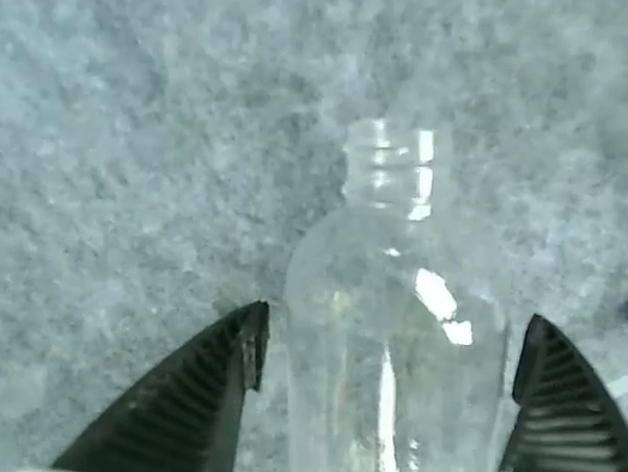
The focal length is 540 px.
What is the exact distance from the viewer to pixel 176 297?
0.121 metres

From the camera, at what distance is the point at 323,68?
4.17 inches

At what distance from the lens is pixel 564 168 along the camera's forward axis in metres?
0.115

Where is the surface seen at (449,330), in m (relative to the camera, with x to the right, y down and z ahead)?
(0.030, 0.021, 0.120)

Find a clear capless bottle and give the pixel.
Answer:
(394, 292)

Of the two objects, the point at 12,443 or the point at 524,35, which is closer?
the point at 524,35

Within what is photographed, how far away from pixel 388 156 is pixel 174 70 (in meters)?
0.046

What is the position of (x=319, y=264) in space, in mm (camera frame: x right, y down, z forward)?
(1, 6, 116)

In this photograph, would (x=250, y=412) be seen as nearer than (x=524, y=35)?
No

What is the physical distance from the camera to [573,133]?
0.369 ft

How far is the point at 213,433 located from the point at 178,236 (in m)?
0.045

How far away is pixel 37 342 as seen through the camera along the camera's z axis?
0.123 m

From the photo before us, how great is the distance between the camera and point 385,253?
115 mm

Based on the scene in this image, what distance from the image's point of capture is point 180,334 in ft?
0.408

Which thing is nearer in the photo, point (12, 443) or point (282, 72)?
point (282, 72)

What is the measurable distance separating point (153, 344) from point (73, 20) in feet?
0.229

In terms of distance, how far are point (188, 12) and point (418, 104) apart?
4.8cm

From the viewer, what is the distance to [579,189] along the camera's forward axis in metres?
0.117
